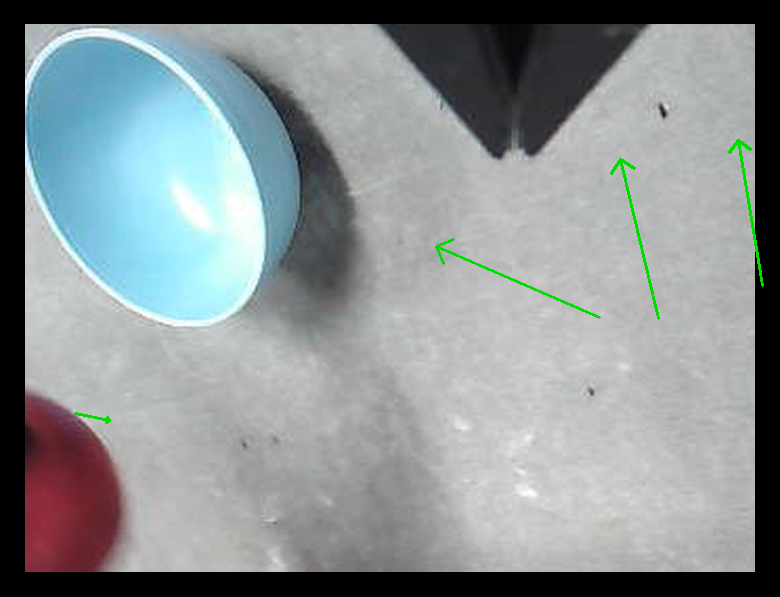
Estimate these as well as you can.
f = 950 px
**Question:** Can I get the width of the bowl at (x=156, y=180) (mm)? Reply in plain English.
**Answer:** The span of the bowl at (x=156, y=180) from edge to edge is 119 millimetres.

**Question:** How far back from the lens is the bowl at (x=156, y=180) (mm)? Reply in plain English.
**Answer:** By my estimate, the bowl at (x=156, y=180) is 431 millimetres from the camera.

